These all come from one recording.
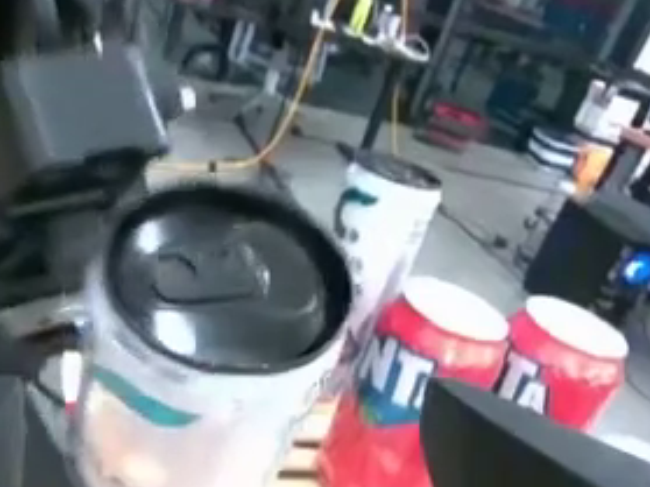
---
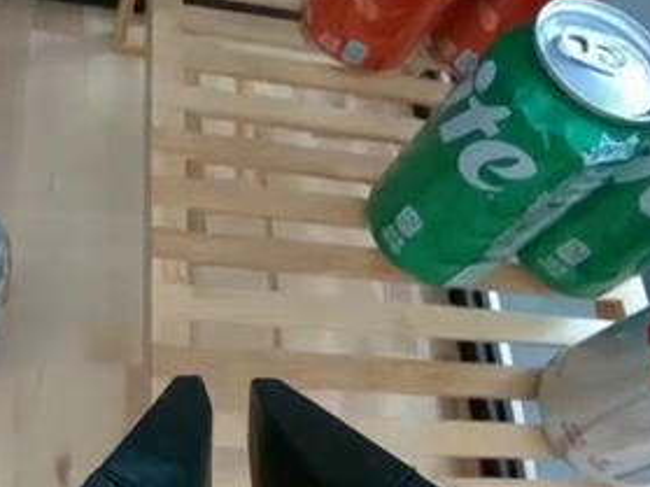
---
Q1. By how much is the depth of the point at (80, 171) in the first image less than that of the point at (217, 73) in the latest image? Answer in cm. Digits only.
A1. 16.9

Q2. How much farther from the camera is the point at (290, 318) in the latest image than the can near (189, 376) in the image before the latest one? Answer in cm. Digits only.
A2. 18.1

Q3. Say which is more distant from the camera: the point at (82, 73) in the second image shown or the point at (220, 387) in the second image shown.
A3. point at (82, 73) in the second image shown

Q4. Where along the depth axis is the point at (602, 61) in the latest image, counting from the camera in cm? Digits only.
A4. 28.1

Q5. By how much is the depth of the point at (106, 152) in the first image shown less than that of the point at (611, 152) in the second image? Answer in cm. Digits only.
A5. 7.0

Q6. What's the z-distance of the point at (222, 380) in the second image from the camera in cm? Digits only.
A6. 30.3

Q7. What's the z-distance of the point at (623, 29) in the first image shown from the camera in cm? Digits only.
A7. 530.5

